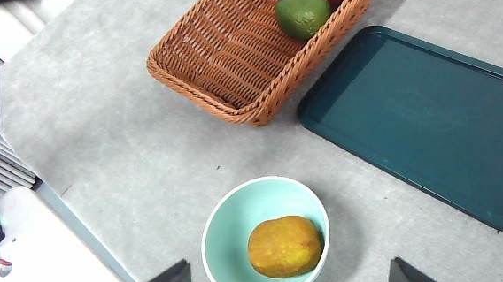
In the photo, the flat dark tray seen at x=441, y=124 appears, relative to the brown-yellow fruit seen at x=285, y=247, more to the right.
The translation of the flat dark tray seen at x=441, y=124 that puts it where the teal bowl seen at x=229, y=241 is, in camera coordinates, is 0.217 m left, 0.119 m down and 0.025 m back.
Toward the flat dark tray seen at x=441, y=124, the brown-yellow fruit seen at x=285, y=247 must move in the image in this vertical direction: up.
